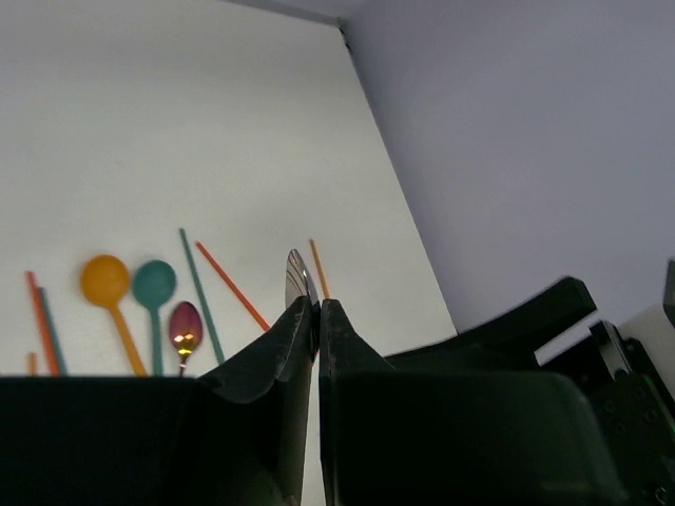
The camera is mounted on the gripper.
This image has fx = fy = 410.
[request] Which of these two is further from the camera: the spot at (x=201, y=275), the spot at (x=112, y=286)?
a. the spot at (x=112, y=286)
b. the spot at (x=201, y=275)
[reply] b
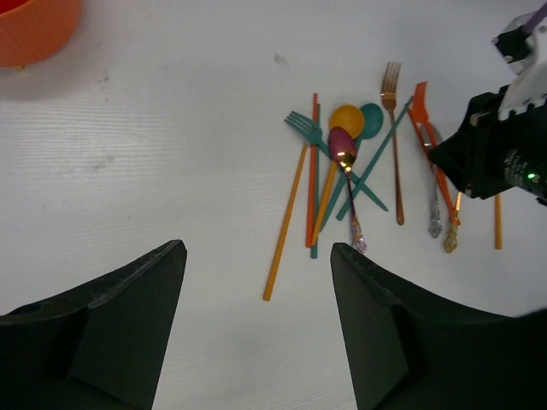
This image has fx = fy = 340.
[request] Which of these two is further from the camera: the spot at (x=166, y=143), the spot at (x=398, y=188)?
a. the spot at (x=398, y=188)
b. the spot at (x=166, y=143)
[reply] a
